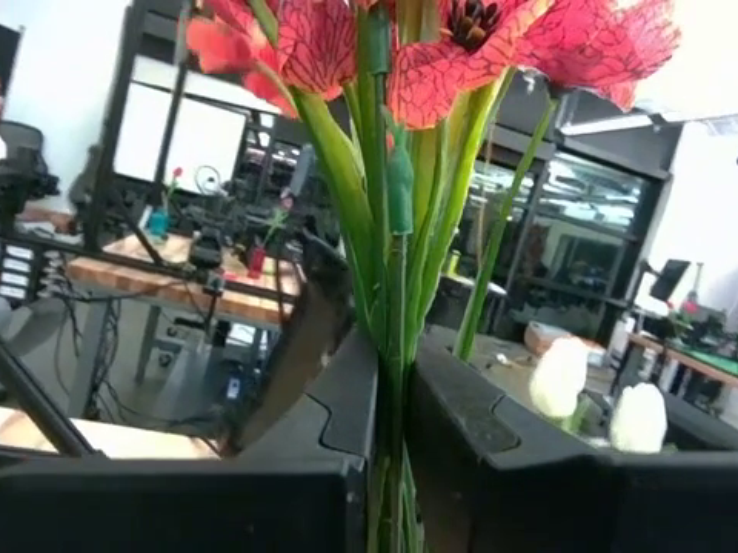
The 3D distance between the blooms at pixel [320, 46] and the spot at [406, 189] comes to 3 cm.
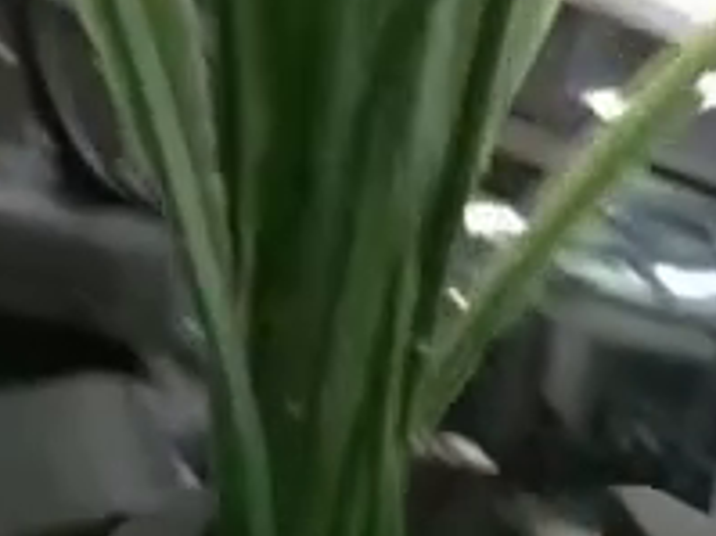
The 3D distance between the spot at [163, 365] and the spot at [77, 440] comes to 6 cm.
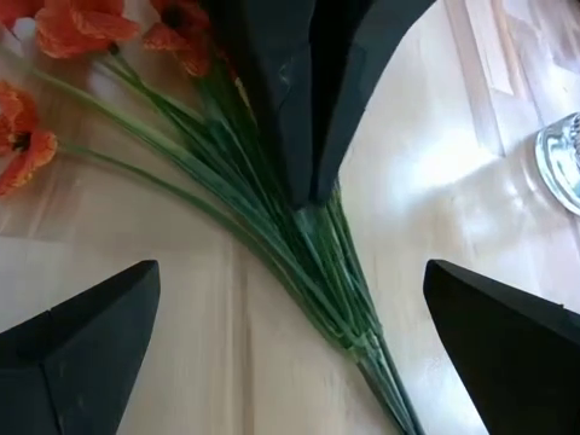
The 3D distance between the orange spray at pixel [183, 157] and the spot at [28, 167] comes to 5 cm.
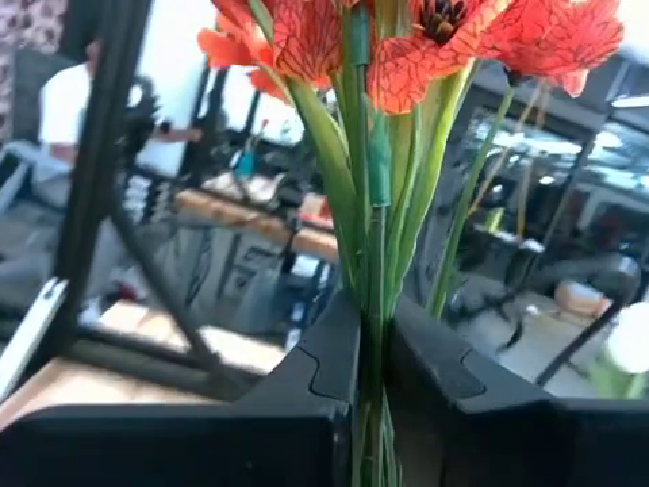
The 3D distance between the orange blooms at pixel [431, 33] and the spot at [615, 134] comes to 534 cm.
